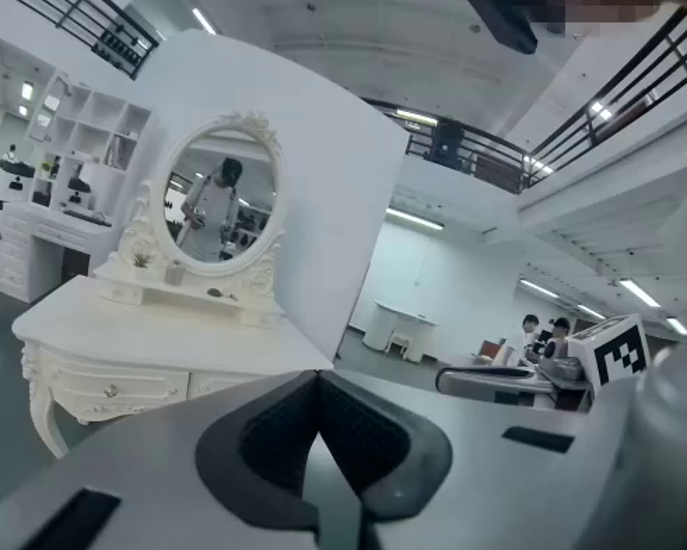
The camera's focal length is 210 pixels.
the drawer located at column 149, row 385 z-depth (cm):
37.5
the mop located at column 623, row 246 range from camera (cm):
Not in this picture
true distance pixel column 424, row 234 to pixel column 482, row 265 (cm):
128.8
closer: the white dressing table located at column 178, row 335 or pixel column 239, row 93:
white dressing table located at column 178, row 335
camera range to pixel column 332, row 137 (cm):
119.1
